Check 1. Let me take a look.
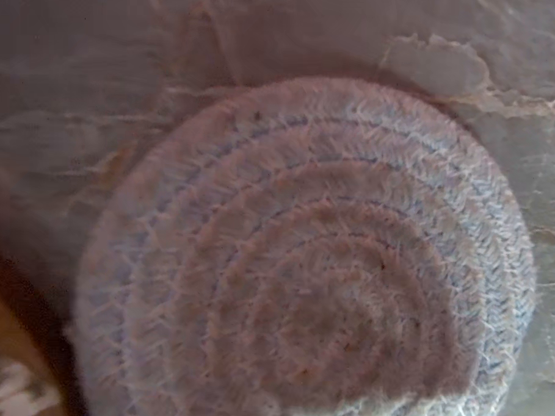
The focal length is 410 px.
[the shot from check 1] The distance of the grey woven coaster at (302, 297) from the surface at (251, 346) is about 1.6 centimeters.
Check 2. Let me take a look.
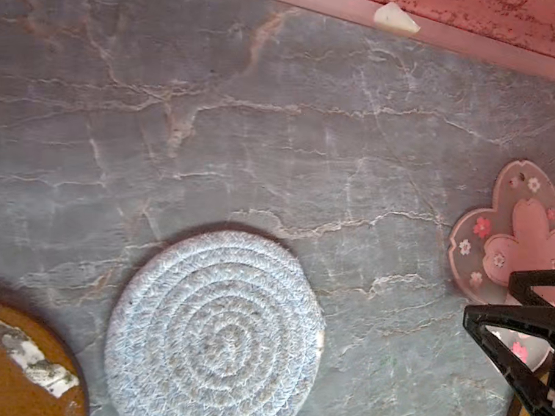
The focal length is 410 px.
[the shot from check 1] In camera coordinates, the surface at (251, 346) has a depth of 10.1 centimeters.
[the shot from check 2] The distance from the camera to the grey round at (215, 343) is 22.6 centimeters.
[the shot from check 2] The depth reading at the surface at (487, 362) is 25.5 centimeters.
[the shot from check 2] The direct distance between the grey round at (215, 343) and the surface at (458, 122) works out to 21.4 centimeters.
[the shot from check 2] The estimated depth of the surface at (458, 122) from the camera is 28.6 centimeters.
